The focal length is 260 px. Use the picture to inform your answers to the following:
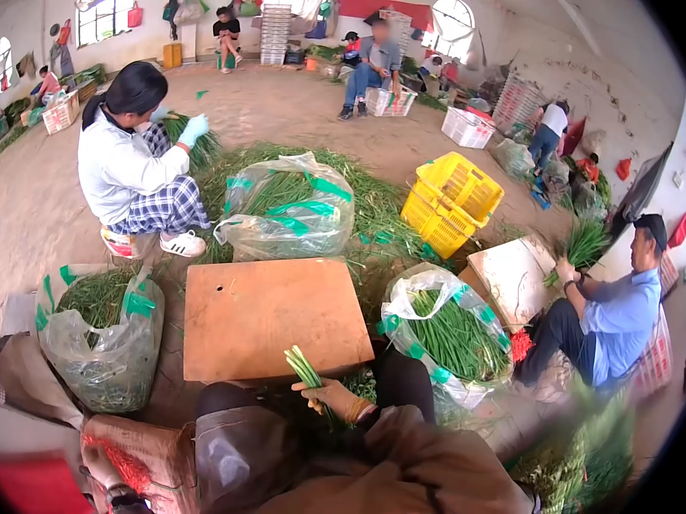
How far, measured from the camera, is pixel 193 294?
0.672m

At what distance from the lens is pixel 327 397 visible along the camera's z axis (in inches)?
19.09

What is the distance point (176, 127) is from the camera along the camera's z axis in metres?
0.940

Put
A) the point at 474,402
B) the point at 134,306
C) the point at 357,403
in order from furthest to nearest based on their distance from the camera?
1. the point at 474,402
2. the point at 134,306
3. the point at 357,403

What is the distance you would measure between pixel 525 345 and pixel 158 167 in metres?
1.557

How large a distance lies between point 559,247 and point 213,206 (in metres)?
2.900

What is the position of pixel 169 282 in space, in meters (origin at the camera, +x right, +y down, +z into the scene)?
(-0.753, 0.125, 0.970)

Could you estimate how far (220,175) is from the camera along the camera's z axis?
54.11 inches

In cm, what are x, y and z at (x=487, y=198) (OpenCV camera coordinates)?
(108.2, -41.5, 171.3)

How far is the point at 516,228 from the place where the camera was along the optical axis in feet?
6.770

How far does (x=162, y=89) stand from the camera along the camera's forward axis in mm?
551

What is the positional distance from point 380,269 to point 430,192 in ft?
1.608

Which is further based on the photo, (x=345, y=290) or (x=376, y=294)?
(x=376, y=294)

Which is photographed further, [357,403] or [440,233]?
[440,233]

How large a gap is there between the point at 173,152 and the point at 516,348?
152.7 cm

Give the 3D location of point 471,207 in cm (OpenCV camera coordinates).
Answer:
(100.4, -36.4, 183.9)

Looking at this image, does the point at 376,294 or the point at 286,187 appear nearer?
the point at 286,187

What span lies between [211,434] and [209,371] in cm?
23.4

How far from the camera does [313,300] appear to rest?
30.34 inches

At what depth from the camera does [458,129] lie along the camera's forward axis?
2.893 metres

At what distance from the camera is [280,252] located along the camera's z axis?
0.921m

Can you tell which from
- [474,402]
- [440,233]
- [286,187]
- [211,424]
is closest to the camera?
[211,424]

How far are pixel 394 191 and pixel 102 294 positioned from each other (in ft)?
5.765
